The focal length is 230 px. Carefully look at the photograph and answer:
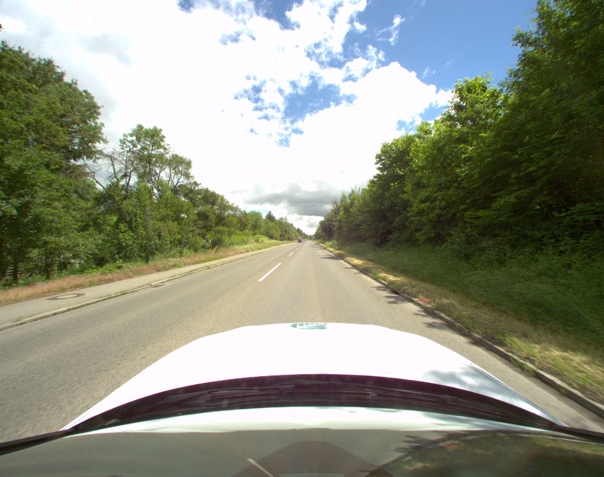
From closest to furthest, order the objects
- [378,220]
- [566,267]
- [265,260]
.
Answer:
[566,267]
[265,260]
[378,220]

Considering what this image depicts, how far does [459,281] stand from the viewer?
22.2ft

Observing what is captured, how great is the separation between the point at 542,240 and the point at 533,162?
2.30 meters

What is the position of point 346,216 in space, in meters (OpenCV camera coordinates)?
(6.27, -3.21, 35.51)

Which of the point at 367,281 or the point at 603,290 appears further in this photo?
the point at 367,281

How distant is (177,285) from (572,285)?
10747 millimetres

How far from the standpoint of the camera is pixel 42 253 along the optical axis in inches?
371

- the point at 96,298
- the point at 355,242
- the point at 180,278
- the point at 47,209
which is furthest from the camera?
the point at 355,242

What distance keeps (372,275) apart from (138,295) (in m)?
8.07

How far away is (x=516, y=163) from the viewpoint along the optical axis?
8007 mm

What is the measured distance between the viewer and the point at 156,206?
69.5ft

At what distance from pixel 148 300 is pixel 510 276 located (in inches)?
378

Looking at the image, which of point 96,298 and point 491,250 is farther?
point 491,250

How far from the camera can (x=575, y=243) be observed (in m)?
6.10

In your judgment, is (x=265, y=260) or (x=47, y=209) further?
(x=265, y=260)

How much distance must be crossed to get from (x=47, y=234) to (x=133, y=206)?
9778mm

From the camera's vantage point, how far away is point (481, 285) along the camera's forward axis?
240 inches

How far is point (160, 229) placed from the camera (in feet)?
61.9

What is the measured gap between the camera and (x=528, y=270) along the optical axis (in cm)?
575

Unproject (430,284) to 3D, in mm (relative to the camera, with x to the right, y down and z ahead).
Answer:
(4228, 1575, 7687)

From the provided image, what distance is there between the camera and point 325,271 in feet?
35.7

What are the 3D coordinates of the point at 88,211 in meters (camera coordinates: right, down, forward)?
(-17.76, -2.03, 18.41)

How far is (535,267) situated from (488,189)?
3.92 meters
